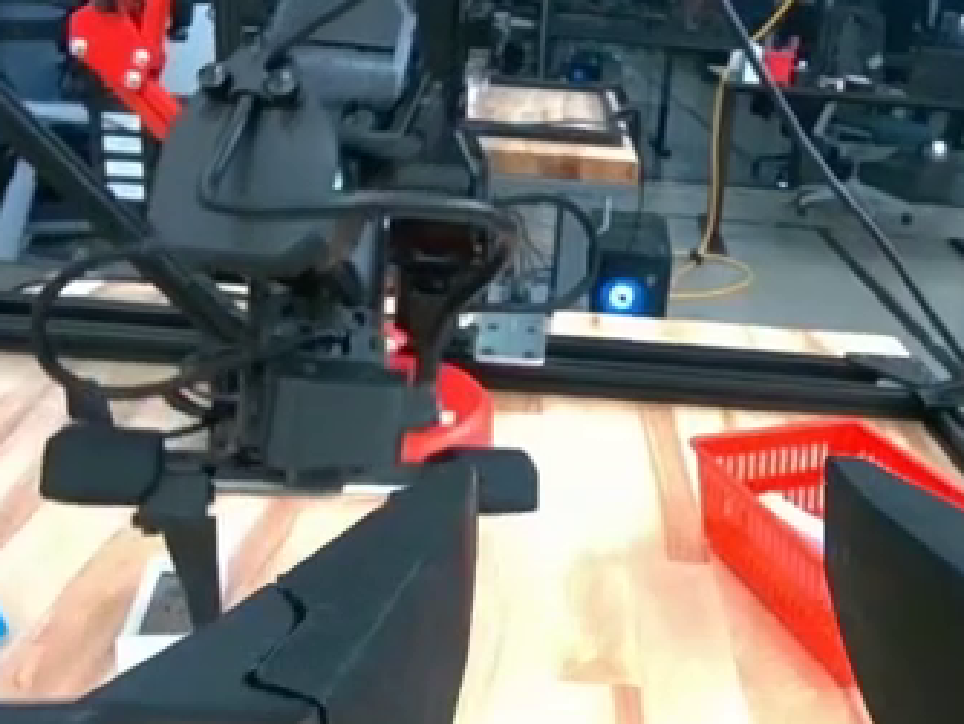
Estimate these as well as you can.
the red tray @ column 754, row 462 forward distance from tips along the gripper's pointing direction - 36 centimeters.
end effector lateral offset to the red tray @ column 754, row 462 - Right 8 centimeters.
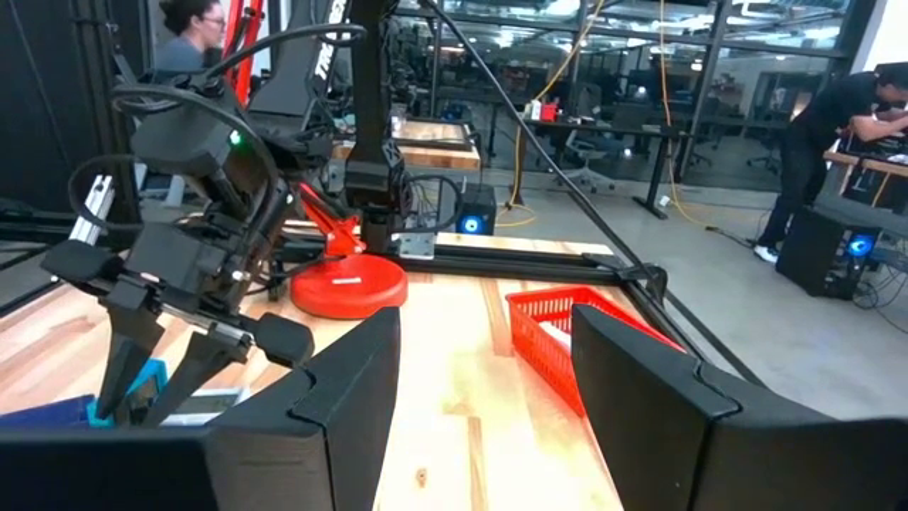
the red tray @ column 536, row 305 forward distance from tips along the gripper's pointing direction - 36 centimeters.
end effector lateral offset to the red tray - Right 8 centimeters.
